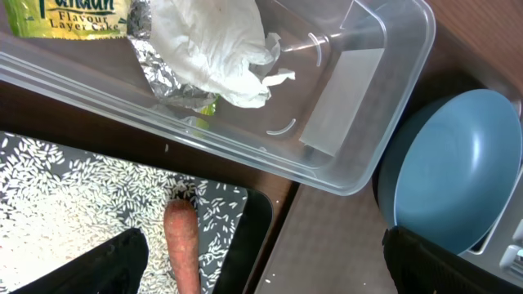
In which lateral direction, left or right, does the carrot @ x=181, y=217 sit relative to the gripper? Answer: left
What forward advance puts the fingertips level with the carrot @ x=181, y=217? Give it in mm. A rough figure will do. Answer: approximately 94 mm
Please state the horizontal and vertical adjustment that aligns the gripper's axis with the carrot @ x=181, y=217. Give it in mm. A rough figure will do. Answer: left by 65 mm; down by 71 mm
